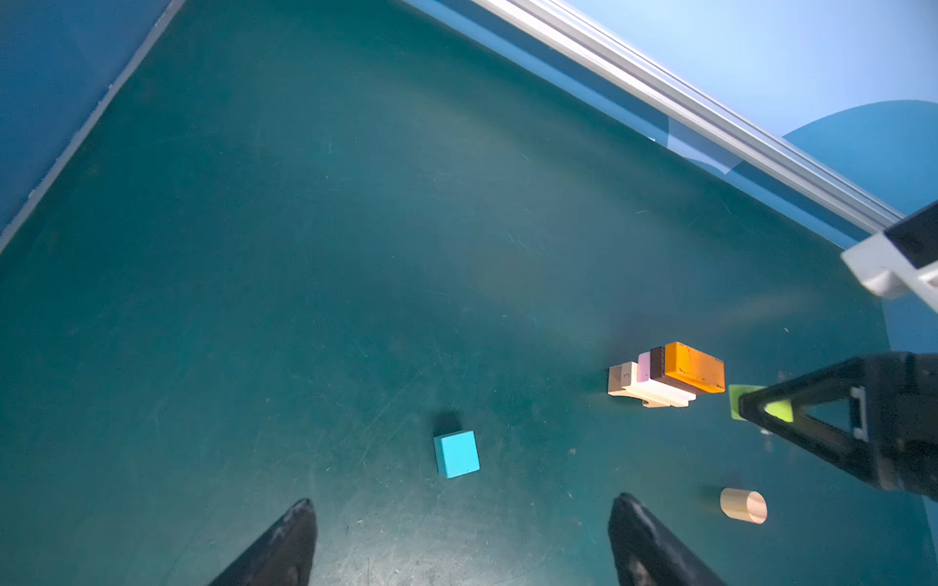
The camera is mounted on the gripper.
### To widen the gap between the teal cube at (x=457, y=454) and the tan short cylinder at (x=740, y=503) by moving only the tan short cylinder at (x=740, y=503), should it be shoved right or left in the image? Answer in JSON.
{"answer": "right"}

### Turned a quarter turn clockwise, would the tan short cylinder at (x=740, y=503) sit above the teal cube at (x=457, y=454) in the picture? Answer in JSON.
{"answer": "no"}

